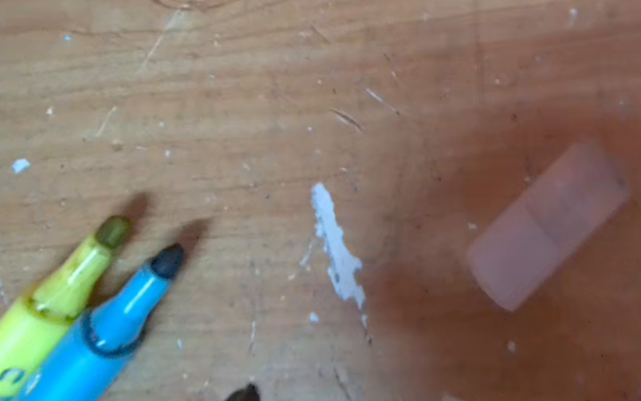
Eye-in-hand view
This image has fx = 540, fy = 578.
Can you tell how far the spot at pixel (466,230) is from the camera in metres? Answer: Roughly 0.121 m.
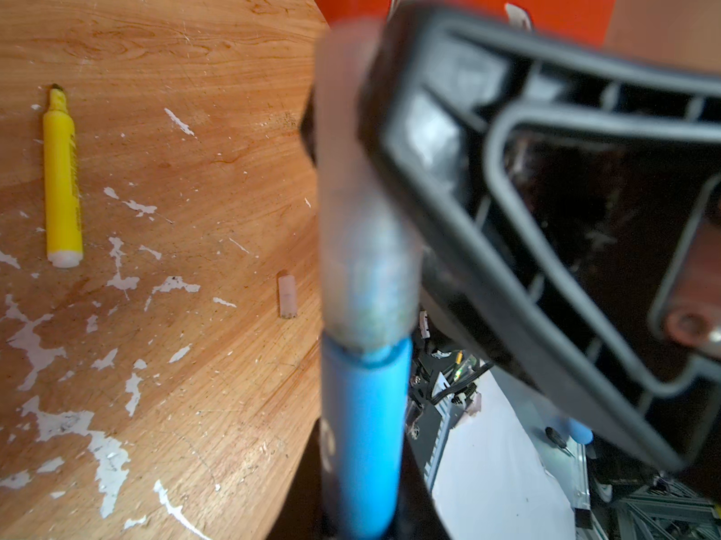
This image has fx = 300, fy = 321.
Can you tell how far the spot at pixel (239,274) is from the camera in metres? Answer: Roughly 0.258 m.
